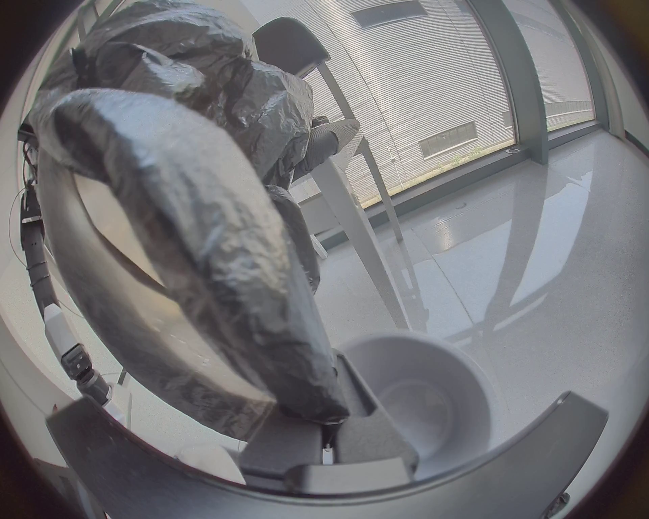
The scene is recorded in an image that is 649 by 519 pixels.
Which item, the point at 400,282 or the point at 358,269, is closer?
the point at 400,282

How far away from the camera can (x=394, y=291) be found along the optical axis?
260mm

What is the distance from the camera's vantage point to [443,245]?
49.7cm

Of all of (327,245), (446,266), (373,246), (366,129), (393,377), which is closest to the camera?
(373,246)

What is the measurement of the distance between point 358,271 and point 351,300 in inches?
4.86

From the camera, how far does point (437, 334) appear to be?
1.145 ft

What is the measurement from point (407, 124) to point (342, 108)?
365mm

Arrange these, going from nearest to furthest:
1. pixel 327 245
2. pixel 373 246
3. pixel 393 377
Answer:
pixel 373 246 < pixel 393 377 < pixel 327 245

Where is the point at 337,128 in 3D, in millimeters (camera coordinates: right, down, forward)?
(14, -127, 144)

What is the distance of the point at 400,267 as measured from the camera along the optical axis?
0.538 m

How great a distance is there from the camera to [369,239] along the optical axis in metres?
0.197

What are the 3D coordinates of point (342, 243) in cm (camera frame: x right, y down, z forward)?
(8.7, -7.4, 77.9)

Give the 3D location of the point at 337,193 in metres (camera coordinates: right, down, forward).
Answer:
(0.014, -0.064, 0.162)

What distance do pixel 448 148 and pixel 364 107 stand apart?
0.400 meters

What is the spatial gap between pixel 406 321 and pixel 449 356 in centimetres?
18.9

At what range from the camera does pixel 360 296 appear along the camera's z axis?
0.548 metres

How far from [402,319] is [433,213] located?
512 mm

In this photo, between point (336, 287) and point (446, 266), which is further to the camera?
point (336, 287)

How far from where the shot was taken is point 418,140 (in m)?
0.574

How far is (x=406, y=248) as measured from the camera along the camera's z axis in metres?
0.577

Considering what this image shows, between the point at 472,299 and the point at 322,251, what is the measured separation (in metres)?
0.578

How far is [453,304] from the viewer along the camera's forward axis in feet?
1.210

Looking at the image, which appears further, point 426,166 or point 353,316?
point 426,166
